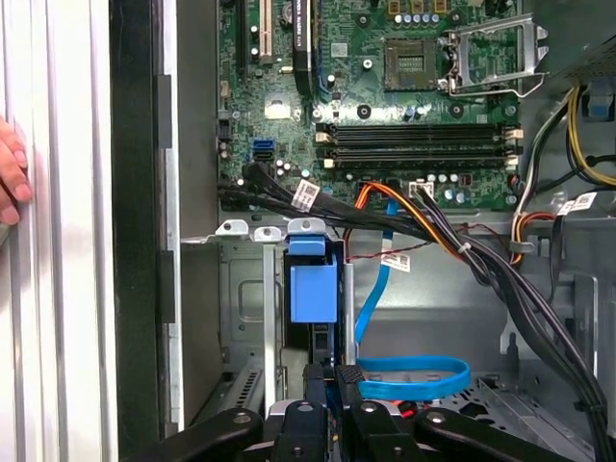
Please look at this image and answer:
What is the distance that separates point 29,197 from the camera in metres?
0.338

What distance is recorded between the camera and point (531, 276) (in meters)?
0.276

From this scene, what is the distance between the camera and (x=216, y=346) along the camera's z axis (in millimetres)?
301

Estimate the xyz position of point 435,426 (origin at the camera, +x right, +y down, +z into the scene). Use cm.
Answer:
(3.6, 5.3, 10.5)

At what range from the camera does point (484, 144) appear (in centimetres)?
30.1

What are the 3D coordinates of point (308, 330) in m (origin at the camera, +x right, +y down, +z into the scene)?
(0.001, 0.045, 0.180)

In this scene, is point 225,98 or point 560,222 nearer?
point 560,222

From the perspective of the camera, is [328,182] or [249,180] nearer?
[249,180]

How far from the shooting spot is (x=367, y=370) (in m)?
0.223

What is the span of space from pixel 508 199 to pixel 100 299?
36.2 centimetres

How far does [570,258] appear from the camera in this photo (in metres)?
0.250

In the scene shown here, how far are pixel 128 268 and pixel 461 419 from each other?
0.136 m

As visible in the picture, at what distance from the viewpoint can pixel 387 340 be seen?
1.095ft

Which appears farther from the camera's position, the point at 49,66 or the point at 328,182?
the point at 49,66

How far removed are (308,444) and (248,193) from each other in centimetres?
19.6

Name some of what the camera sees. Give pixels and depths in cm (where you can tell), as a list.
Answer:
- glossy blue flat data cable (423, 390)
- disk (322, 339): 18.0 cm

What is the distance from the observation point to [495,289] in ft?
0.803

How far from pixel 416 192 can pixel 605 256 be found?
0.122 metres
